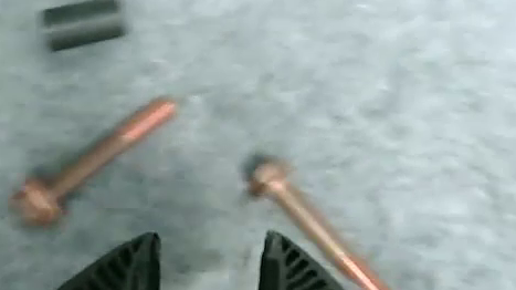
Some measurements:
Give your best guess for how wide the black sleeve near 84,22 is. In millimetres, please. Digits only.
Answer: 17
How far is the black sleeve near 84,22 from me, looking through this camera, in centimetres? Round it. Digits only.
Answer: 20
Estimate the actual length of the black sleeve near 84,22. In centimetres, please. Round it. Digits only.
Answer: 3
